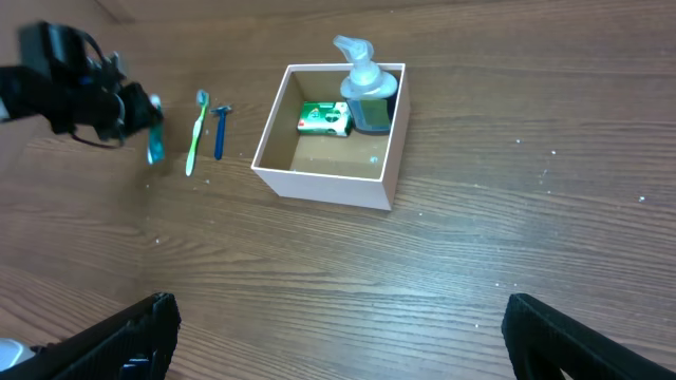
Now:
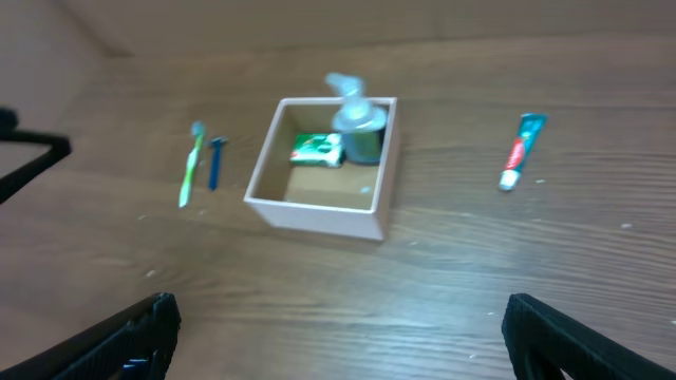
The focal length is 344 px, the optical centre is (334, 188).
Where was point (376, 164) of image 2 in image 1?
[385, 133]
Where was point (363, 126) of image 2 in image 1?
[372, 92]
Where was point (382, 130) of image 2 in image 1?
[392, 97]
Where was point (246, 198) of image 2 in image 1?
[252, 168]
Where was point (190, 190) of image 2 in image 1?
[196, 159]
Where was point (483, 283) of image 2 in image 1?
[490, 254]
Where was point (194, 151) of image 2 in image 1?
[199, 120]
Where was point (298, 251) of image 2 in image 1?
[304, 221]
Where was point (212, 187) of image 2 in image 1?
[218, 156]
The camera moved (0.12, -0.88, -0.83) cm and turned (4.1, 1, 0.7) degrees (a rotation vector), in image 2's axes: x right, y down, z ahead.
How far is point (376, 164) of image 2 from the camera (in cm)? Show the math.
In image 1: (385, 133)
Lens distortion: small
With the camera's turn undone = (385, 133) rotated by (-4.1, -1, -0.7) degrees = (378, 158)
Parallax in y = 158 - 164 = -6 px, too small to triangulate
Depth ≈ 56.8 cm
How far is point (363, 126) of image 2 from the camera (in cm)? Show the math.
In image 1: (372, 92)
Lens distortion: small
With the camera's turn undone = (372, 92) rotated by (-4.1, -1, -0.7) degrees = (364, 118)
Parallax in y = 118 - 126 = -8 px, too small to triangulate
Depth ≈ 48.8 cm
